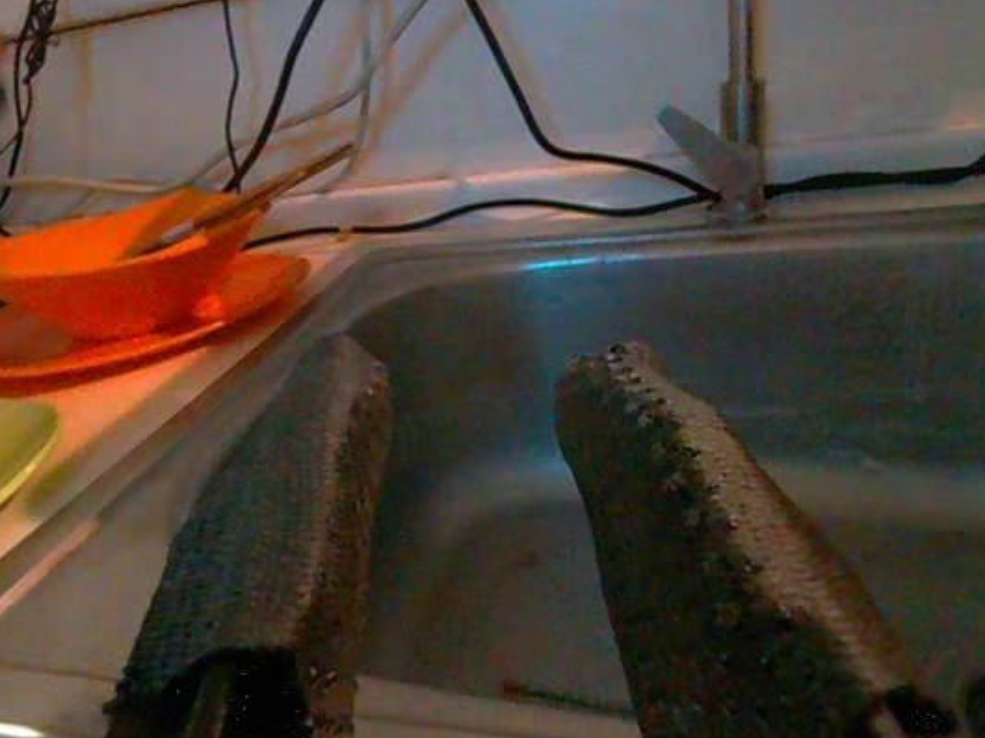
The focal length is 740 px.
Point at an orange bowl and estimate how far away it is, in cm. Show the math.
Position in the image: (84, 305)
Edge pixels: (7, 301), (245, 241)
Span in pixels = √((245 - 7)² + (301 - 241)²) = 245 px
Actual span ≈ 13.5 cm
Distance = focal length · actual span / span in pixels = 740 · 13.5 / 245 = 40.8 cm
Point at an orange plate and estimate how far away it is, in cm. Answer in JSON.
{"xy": [6, 346], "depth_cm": 46.0}
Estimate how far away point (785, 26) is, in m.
0.48
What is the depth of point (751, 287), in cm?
45.7
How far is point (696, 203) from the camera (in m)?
0.52
